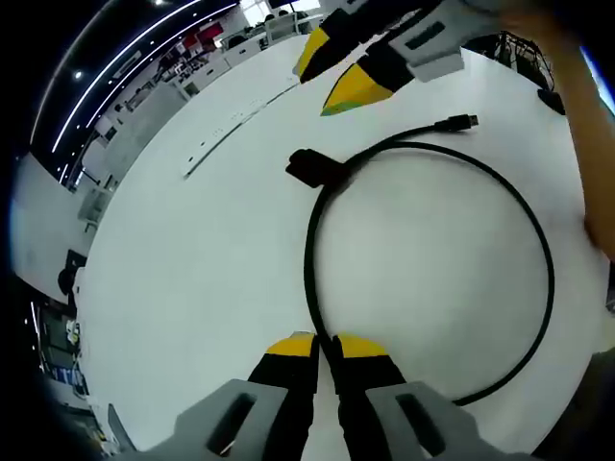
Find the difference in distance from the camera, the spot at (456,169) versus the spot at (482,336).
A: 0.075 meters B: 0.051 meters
B: 0.051 meters

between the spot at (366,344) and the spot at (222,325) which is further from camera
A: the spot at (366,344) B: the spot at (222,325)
B: the spot at (222,325)

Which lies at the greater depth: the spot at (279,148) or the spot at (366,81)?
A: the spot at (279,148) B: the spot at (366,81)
A: the spot at (279,148)

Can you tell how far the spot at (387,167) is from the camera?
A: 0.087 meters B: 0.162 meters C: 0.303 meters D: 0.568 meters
B: 0.162 meters

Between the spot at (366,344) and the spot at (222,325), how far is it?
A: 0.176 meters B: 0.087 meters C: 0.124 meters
C: 0.124 meters

